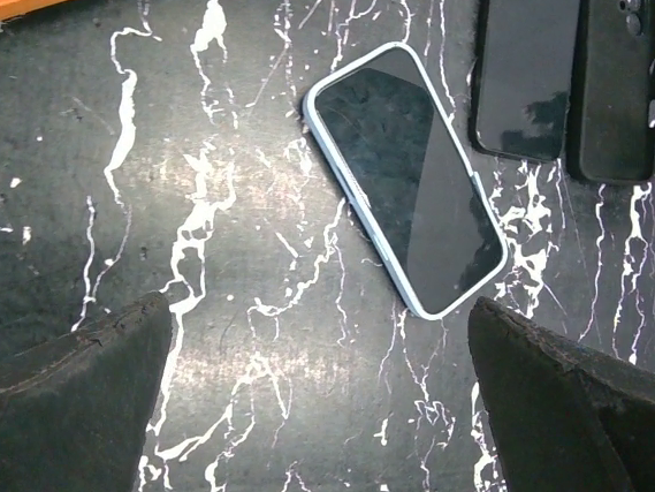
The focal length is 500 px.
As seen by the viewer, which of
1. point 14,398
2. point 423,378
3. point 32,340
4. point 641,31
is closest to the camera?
point 14,398

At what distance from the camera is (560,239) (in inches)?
13.45

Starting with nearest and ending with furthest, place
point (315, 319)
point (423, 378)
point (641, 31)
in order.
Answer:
point (315, 319)
point (423, 378)
point (641, 31)

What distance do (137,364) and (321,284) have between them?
6.38 inches

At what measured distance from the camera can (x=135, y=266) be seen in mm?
242

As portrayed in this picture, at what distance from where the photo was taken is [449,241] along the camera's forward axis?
294 millimetres

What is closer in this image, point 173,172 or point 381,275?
point 173,172

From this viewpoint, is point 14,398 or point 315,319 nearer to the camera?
point 14,398

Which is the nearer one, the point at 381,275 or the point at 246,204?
the point at 246,204

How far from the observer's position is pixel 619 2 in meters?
0.35

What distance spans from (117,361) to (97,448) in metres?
0.02

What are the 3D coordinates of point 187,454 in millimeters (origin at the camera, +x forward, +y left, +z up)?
(255, 72, -107)

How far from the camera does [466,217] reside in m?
0.30

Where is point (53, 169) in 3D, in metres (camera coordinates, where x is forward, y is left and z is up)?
(0.227, 0.126, 0.035)

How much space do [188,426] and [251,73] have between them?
7.31 inches

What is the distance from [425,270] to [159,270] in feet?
0.48

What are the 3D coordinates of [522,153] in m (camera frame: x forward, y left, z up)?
(0.319, -0.125, 0.059)

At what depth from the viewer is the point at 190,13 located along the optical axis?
247mm

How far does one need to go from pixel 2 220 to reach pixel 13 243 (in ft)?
0.04

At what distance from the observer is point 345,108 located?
267 millimetres

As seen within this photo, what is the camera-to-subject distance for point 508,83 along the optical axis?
312 mm

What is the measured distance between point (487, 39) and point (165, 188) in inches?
8.37

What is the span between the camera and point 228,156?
10.09 inches
